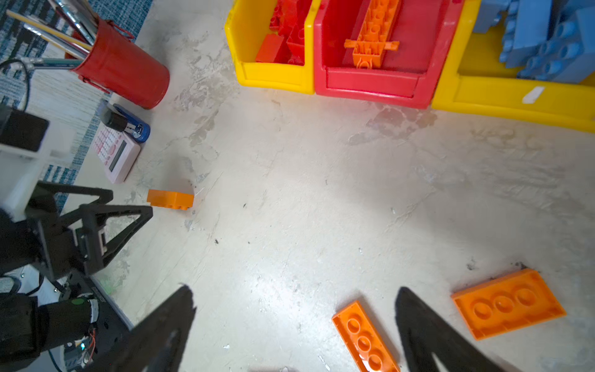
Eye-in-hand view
Question: What's the left-right separation from the fingertips to the red bin at (118, 67)?
A) left 29 cm
B) right 29 cm
Answer: A) left 29 cm

Question: How far does the hand need to go straight ahead to be even with the red bin at (118, 67)?
A) 32 cm
B) 49 cm
C) 21 cm
Answer: A) 32 cm

Question: From the tips of the fingers, how far forward along the approach axis is the small orange lego at (168, 199)?
A) 9 cm
B) 20 cm
Answer: B) 20 cm

Question: Which side of the fingers is the small orange lego at (168, 199) on, and how far over?
A) right 19 cm
B) left 19 cm
Answer: B) left 19 cm

Question: Looking through the wrist camera, do I go up or down to face the red bin at (118, 67) head-on?
A) up
B) down
Answer: A) up

